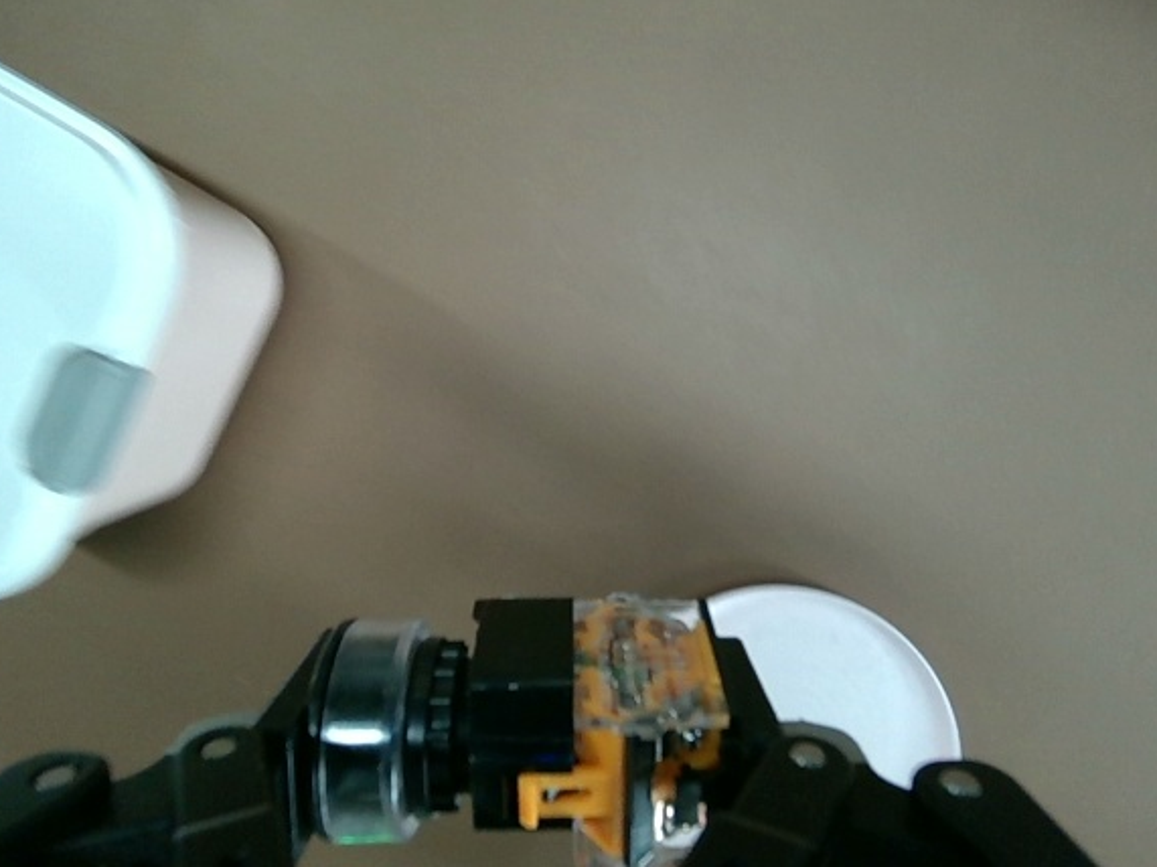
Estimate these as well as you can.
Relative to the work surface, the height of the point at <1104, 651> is zero centimetres.
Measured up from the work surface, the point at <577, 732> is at thirty-four centimetres.
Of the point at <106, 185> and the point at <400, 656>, the point at <106, 185> is lower.
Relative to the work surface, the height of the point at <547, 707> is thirty-four centimetres.
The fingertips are thirty centimetres off the work surface.
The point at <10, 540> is fifteen centimetres above the work surface.
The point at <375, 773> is thirty-five centimetres above the work surface.
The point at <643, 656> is thirty-three centimetres above the work surface.
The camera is forty-six centimetres above the work surface.
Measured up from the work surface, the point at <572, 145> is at zero centimetres.
